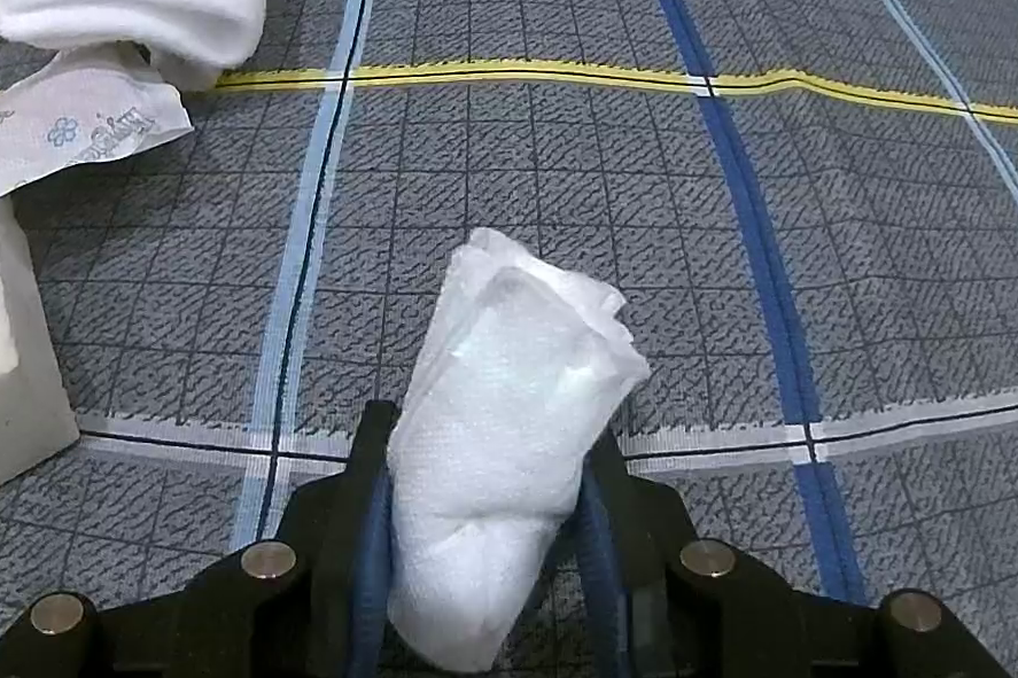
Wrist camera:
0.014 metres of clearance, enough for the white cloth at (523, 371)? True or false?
false
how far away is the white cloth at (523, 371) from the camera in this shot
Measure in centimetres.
9.4
